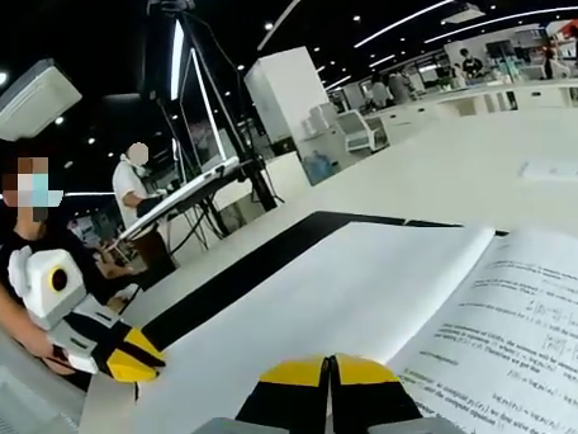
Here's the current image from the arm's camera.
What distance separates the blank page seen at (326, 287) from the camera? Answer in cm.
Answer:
~20.8cm
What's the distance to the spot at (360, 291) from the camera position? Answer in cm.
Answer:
~17.8cm
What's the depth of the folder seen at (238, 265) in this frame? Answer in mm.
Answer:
~356mm
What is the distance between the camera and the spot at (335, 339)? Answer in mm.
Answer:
~143mm
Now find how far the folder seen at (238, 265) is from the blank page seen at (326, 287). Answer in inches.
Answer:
~7.0in
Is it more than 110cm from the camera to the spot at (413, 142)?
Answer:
nope
